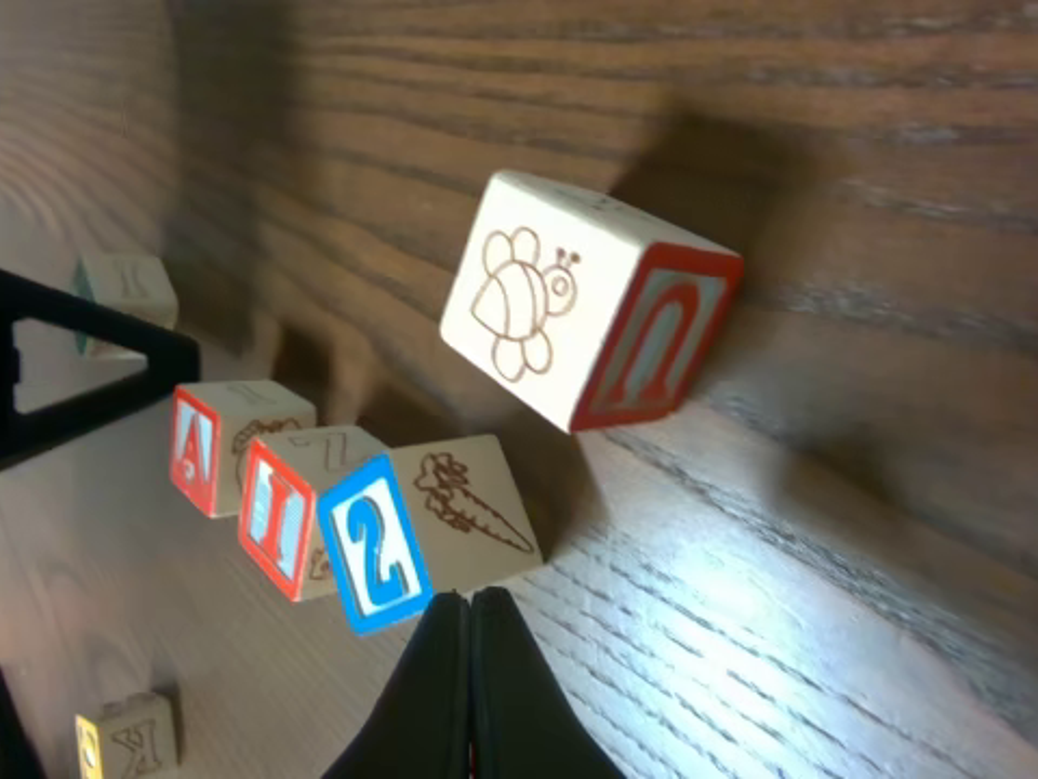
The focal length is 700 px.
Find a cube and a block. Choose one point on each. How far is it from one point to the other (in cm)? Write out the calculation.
Cube: at (427, 529), depth ≈ 12.5 cm
Block: at (589, 299), depth ≈ 9.3 cm
Gap in the image plane ≈ 4.3 cm
Depth gap = 12.5 − 9.3 = 3.2 cm
Total distance = √(gap in the image plane² + depth gap²) = √(4.3² + 3.2²) = 5.4 cm
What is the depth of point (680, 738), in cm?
12.0
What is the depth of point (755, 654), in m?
0.110
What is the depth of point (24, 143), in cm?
41.9
